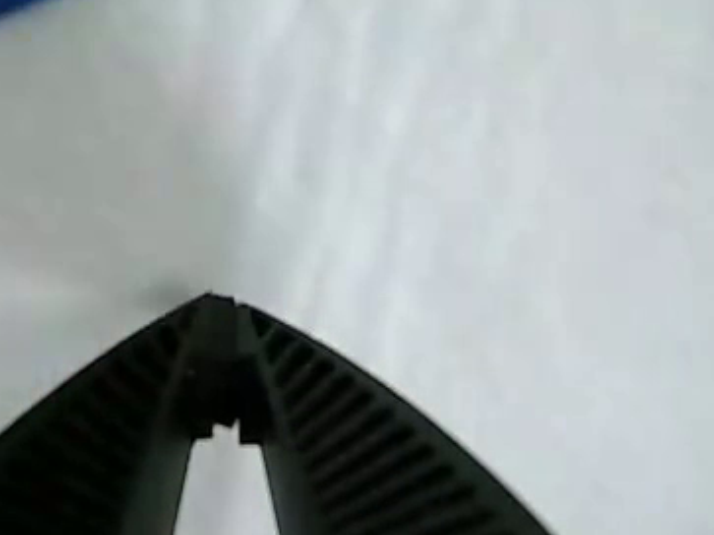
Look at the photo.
### From the camera's point of view, is the point at (589, 113) more than 20 cm away? Yes or no?
no

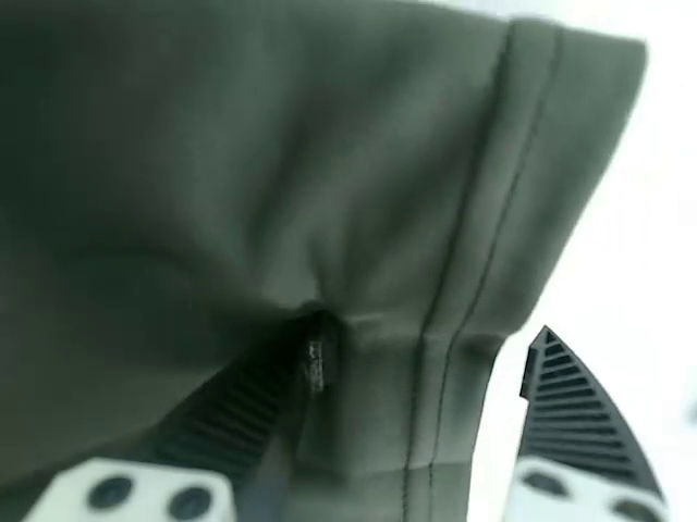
### From the camera's point of view, is the point at (74, 498) more than 10 cm away? Yes or no?
no

